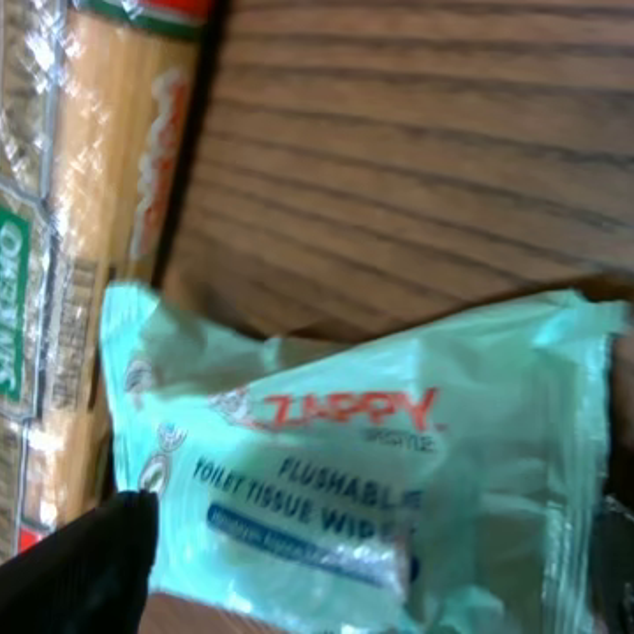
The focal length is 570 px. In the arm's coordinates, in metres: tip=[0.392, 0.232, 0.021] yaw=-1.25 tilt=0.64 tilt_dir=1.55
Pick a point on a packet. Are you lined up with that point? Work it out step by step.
Packet: pixel (374, 472)
Where the gripper would land if lowered vertically: (402, 498)
Gap right in the image ≈ -0.008 m
Gap up in the image ≈ 0.003 m
Image right, in the arm's axes = (cos(yaw), sin(yaw)) = (cos(-1.25), sin(-1.25)) = (0.315, -0.949)
Image up, in the arm's axes = (-sin(yaw), cos(yaw)) = (0.949, 0.315)
Move = gap right · image right + gap up · image up = -0.008 · (0.315, -0.949) + 0.003 · (0.949, 0.315) = (0.000, 0.009) m
Target = tip + move = (0.392, 0.232) + (0.000, 0.009) = (0.392, 0.241) m
Distance to move = √(0.000² + 0.009²) = 0.009 m
Lined up (within 0.02 m)? 0.009 < 0.02, so yes
